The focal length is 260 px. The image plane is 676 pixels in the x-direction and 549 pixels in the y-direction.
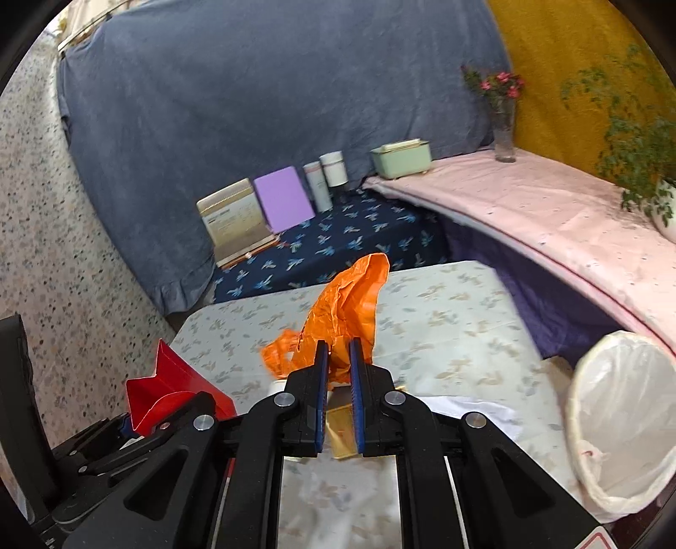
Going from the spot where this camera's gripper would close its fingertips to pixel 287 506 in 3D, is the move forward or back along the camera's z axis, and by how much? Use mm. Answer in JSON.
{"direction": "forward", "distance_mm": 66}

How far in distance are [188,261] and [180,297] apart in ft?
0.466

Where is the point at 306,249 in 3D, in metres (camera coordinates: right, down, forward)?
(-0.096, -0.098, 0.741)

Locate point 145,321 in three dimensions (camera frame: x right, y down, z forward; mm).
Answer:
(-643, 123, 687)

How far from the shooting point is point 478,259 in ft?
2.381

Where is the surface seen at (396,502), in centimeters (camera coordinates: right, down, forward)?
(5.4, 20.6, 17.9)

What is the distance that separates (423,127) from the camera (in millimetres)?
899

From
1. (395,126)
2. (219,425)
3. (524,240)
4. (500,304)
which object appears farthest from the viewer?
(395,126)

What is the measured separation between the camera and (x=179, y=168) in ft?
2.351

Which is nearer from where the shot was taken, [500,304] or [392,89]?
[500,304]

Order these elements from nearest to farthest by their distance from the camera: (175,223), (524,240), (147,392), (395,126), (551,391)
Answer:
(147,392)
(551,391)
(524,240)
(175,223)
(395,126)

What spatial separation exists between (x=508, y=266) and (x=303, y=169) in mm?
779

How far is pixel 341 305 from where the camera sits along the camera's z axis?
0.426ft

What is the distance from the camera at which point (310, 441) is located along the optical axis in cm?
6.3

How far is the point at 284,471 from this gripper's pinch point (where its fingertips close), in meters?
0.209

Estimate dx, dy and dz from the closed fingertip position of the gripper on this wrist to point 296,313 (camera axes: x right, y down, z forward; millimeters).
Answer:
(-79, 17, 336)

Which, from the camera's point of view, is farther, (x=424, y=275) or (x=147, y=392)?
(x=424, y=275)

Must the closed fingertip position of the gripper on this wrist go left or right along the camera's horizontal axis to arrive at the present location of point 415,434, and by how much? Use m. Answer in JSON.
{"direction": "right", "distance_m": 0.019}

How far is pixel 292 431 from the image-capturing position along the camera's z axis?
6.7 centimetres

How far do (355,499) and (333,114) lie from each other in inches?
40.94

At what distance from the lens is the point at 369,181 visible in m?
0.966

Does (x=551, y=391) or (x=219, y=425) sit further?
(x=551, y=391)

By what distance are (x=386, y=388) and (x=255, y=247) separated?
31.14 inches

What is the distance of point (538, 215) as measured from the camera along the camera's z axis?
1.468 feet

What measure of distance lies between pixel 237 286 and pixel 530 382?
0.679 meters

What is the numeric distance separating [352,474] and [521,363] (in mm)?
232

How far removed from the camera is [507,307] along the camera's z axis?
331 mm
